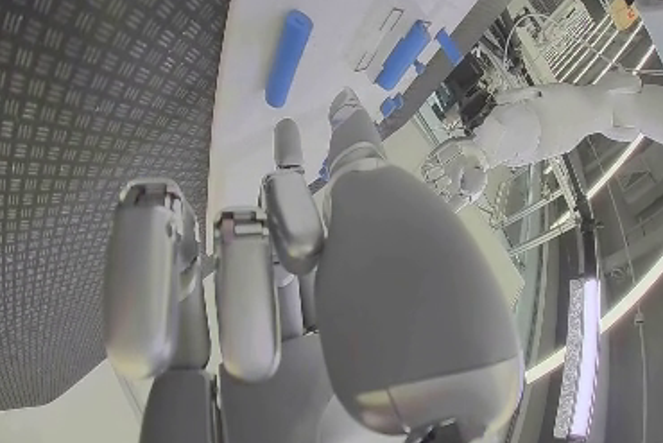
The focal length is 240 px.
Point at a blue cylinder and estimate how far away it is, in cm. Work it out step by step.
Location: (287, 56)
Edge pixels: (272, 107), (301, 12)
Size in pixels = √((301 - 272)² + (107 - 12)²) = 99 px
Physical size ≈ 5.2 cm
Depth = focal length · physical size / size in pixels = 240 · 5.2 / 99 = 12.6 cm
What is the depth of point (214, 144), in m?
0.152
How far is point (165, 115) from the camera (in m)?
0.107
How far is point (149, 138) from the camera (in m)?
0.108
